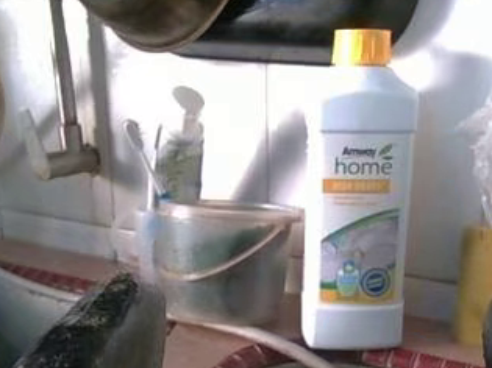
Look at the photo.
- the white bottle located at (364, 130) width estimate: 7 cm
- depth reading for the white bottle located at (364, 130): 43 cm
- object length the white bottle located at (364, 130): 23 cm
